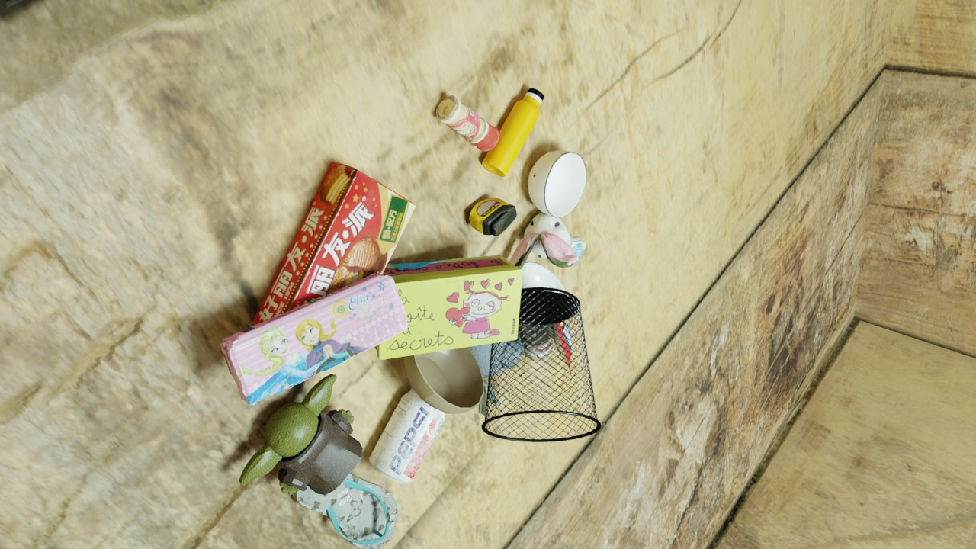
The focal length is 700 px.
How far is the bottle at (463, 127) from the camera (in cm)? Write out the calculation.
Edge pixels: (438, 102), (496, 145)
Actual size ≈ 10.5 cm
Apparent size = √((496 - 438)² + (145 - 102)²) = 72 px
Depth = focal length × actual size / apparent size = 700 × 10.5 / 72 = 102.1 cm
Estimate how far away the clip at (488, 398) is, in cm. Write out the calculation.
Edge pixels: (489, 379), (483, 415)
Actual size ≈ 6.7 cm
Apparent size = √((489 - 483)² + (415 - 379)²) = 36 px
Depth = focal length × actual size / apparent size = 700 × 6.7 / 36 = 130.3 cm
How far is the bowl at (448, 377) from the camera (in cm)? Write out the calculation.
Edge pixels: (407, 379), (482, 379)
Actual size ≈ 11.8 cm
Apparent size = 482 - 407 = 75 px
Depth = focal length × actual size / apparent size = 700 × 11.8 / 75 = 110.1 cm
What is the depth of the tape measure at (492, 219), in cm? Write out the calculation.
Edge pixels: (467, 216), (516, 216)
Actual size ≈ 7.7 cm
Apparent size = 516 - 467 = 49 px
Depth = focal length × actual size / apparent size = 700 × 7.7 / 49 = 110.0 cm
